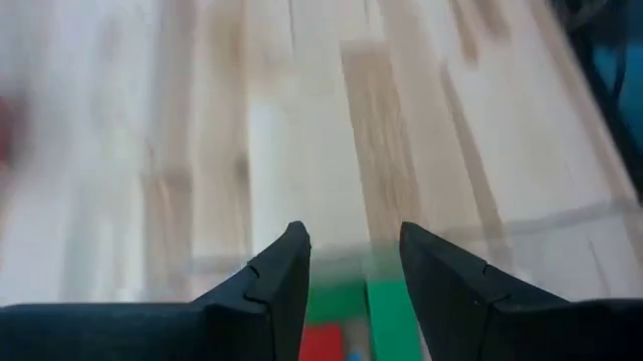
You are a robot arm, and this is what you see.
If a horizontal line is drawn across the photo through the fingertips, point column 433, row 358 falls below it.
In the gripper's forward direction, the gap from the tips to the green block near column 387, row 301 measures 8.0cm.
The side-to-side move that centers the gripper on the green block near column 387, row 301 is 3.1cm to the right.
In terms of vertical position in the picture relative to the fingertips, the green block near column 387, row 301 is further down.
